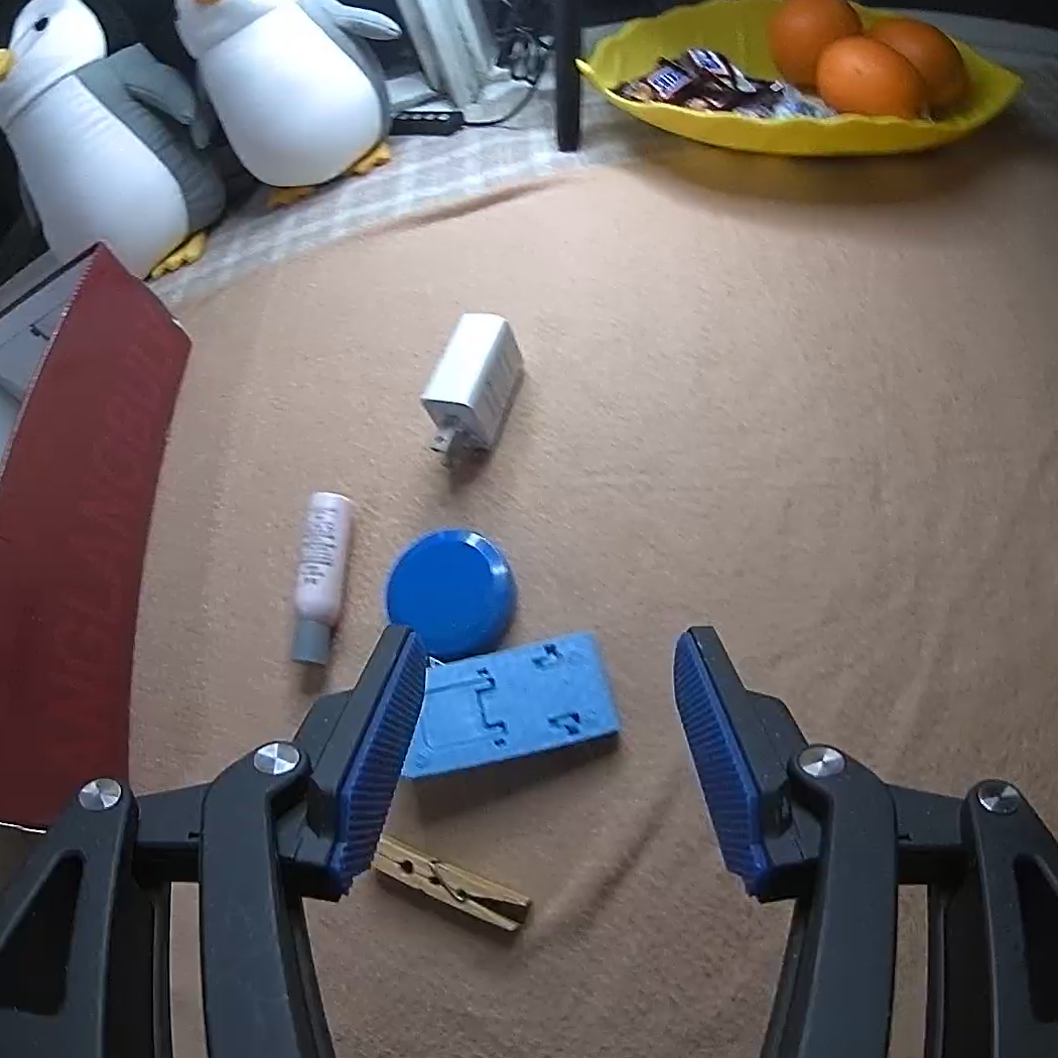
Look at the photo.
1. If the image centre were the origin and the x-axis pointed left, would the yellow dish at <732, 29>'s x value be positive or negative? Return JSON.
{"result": "negative"}
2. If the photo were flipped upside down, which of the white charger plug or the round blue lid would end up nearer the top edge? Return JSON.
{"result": "the round blue lid"}
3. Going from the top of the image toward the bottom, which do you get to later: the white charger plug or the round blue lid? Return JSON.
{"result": "the round blue lid"}
